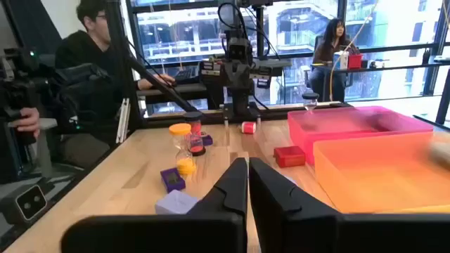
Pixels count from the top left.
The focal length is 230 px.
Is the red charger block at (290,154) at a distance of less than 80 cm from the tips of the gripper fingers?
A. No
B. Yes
B. Yes
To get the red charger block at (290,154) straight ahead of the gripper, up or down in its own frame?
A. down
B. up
A. down
